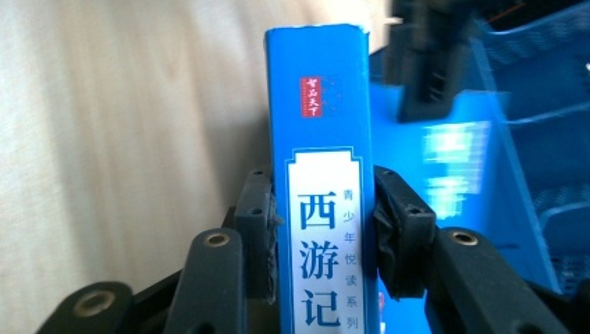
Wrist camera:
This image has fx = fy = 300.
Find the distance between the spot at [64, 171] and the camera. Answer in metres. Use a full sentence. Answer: Seen from the camera, the spot at [64, 171] lies at a depth of 0.111 m.
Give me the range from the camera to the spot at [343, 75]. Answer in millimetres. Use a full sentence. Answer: The depth of the spot at [343, 75] is 84 mm.
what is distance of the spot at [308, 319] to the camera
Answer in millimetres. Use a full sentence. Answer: From the lens, the spot at [308, 319] is about 84 mm away.
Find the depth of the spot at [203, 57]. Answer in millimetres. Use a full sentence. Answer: From the lens, the spot at [203, 57] is about 164 mm away.
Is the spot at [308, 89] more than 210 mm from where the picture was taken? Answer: no
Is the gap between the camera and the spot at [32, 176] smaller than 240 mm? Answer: yes
